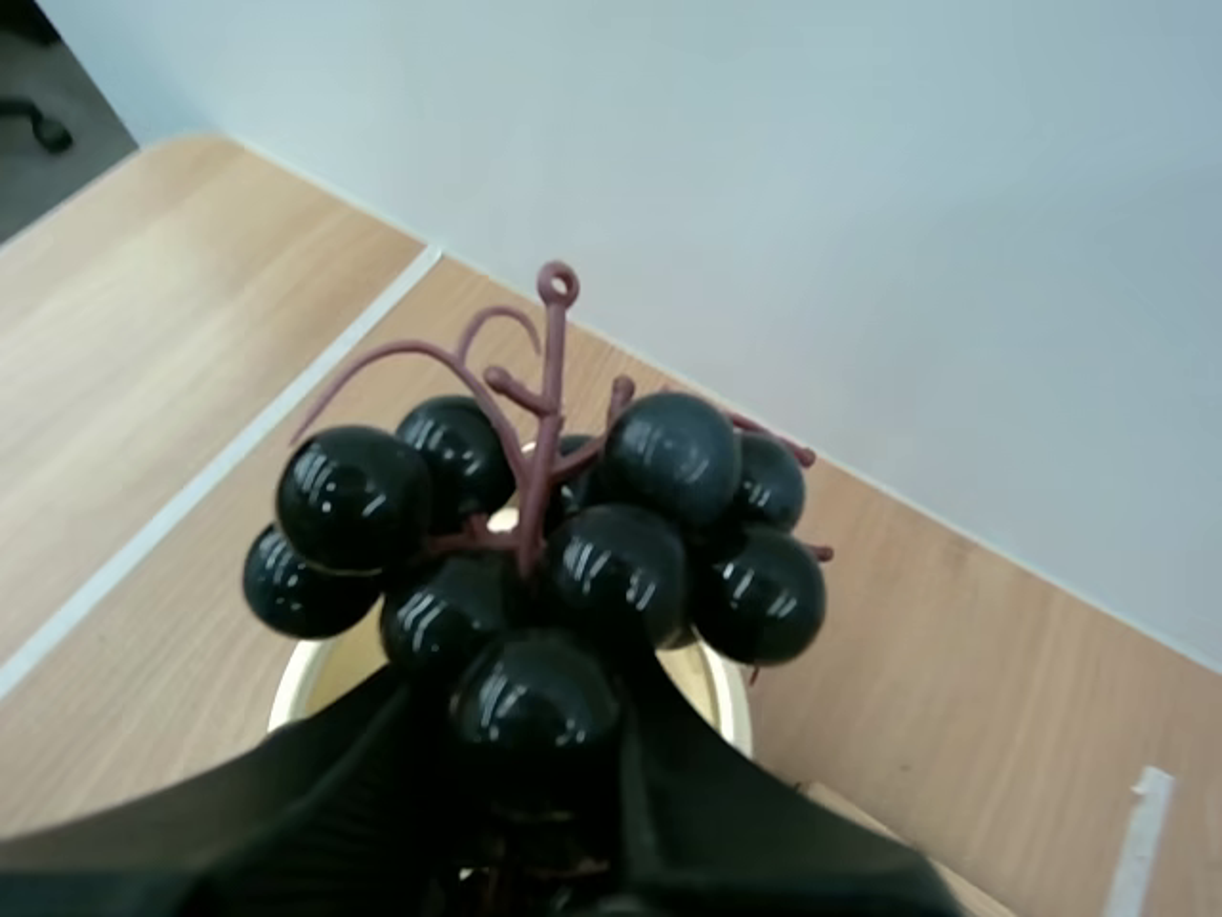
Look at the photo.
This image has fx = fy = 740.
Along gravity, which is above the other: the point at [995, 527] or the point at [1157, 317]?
point at [1157, 317]
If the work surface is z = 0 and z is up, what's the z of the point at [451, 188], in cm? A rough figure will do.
6
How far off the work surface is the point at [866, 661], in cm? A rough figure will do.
0
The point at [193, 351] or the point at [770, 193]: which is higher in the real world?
point at [770, 193]
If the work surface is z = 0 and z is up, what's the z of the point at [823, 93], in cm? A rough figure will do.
19
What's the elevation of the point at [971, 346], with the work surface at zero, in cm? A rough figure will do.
12
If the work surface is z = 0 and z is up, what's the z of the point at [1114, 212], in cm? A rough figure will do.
19
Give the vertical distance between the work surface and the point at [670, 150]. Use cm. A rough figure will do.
14
